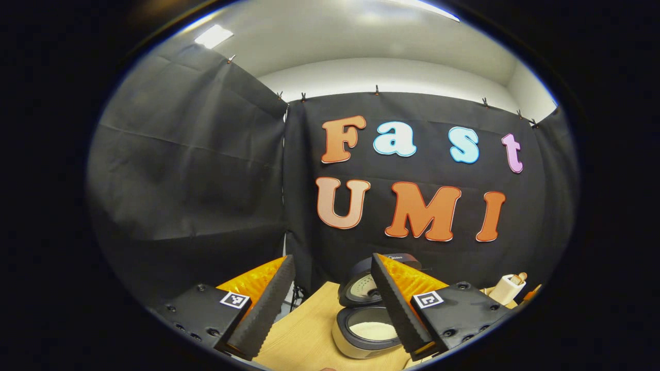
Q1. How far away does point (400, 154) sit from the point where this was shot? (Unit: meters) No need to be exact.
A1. Approx. 0.78 m.

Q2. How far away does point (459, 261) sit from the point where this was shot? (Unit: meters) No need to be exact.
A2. Approx. 0.58 m.

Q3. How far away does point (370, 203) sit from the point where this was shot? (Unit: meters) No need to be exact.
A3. Approx. 0.83 m.

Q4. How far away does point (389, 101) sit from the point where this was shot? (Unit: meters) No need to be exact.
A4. Approx. 0.83 m.

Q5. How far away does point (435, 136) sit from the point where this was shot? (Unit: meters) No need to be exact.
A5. Approx. 0.71 m.

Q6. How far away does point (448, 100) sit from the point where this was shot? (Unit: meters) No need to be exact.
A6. Approx. 0.67 m.

